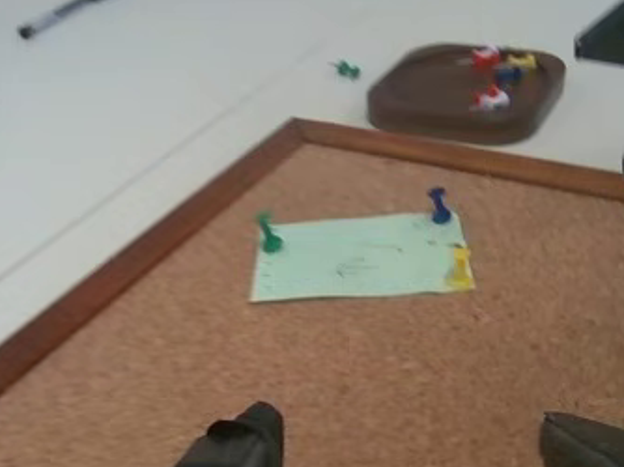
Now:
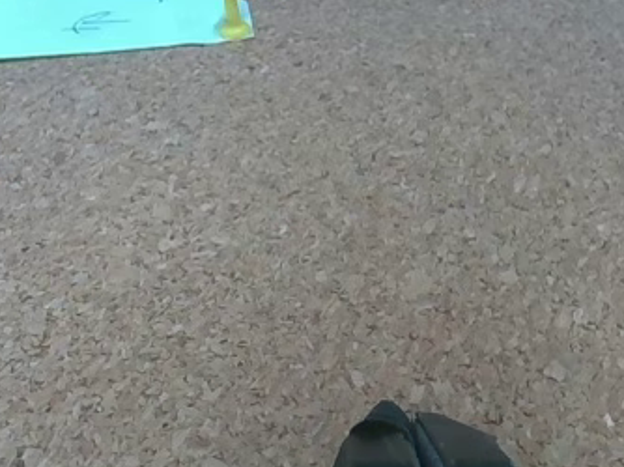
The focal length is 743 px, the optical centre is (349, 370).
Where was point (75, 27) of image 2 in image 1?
[339, 271]
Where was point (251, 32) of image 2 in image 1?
[472, 284]
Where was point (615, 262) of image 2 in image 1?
out of view
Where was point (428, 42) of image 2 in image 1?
[612, 299]
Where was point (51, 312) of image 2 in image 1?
out of view
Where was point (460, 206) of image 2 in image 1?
out of view
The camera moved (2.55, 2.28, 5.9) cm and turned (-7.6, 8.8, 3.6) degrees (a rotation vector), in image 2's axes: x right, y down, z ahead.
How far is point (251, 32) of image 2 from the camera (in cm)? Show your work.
Same point in image 1: (472, 284)
Lens distortion: small
With the camera's turn undone = (472, 284) rotated by (7.6, -8.8, -3.6) degrees = (349, 180)
Parallax in y = 180 − 32 = 148 px
Pixels from centre = 180 − 370 = -190 px
Depth = (focal length × move down − pixels from centre × move ahead) ÷ parallax = (743 × 2.28 − (-190) × 5.9) ÷ 148 = (1694.04 − (-1121)) ÷ 148 = 2815.04 ÷ 148 = 19.0 cm
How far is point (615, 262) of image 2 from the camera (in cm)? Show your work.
Same point in image 1: out of view, so can't triangulate
Depth by eye ≈ 13.2 cm
